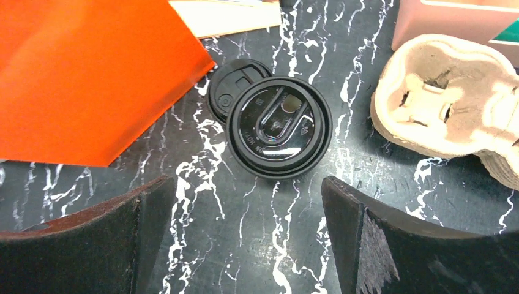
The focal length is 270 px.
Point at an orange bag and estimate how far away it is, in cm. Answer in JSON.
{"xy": [105, 58], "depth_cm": 23.1}
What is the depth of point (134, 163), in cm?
36.2
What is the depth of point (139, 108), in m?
0.319
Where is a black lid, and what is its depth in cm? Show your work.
Pixel: (280, 124)
Endpoints: (226, 125), (331, 130)
Apparent span = sqrt((331 - 226)^2 + (130 - 125)^2) = 105 px
Actual span ≈ 8.6 cm
Depth = focal length * actual span / apparent span = 270 * 8.6 / 105 = 22.1 cm
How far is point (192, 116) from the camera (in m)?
0.356
